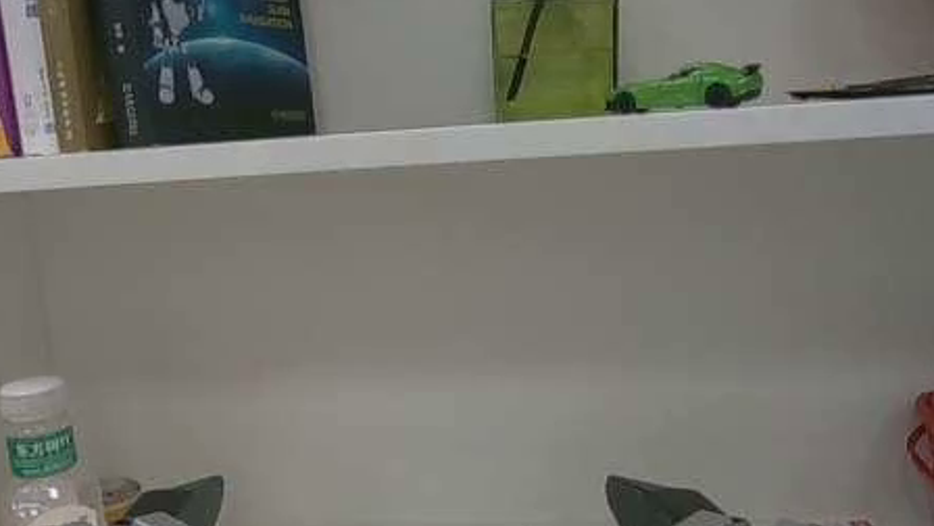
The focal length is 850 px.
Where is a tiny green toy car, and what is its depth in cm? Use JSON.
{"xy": [682, 88], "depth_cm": 45.2}
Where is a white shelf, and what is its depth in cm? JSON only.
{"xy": [415, 147], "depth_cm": 41.3}
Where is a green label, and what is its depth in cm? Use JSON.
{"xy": [36, 468], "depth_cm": 52.2}
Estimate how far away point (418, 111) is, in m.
0.66
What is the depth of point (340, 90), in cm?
66.1
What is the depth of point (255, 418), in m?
0.74
